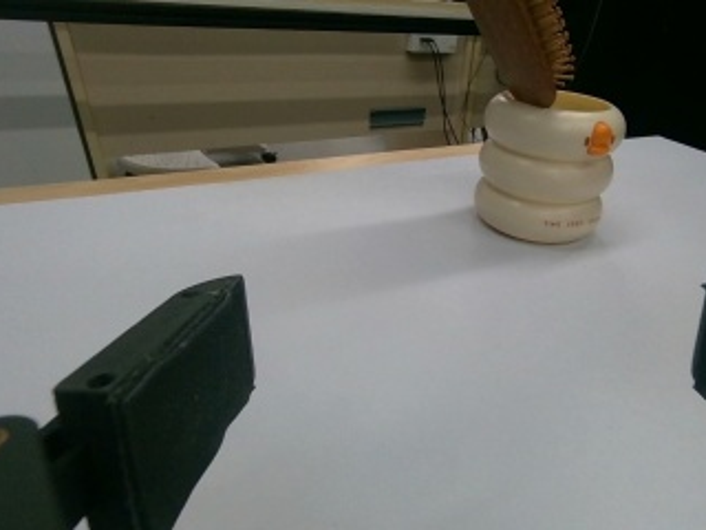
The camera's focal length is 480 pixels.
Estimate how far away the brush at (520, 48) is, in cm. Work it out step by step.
Actual size ~ 4.8 cm
Endpoints: (495, 59), (566, 29)
Size in the image = sqrt((566 - 495)**2 + (59 - 29)**2) = 77 px
Distance from the camera = focal length * actual size / size in the image = 480 * 4.8 / 77 = 29.9 cm
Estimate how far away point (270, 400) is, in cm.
21.1
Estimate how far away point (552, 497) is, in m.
0.181
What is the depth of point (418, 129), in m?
1.699
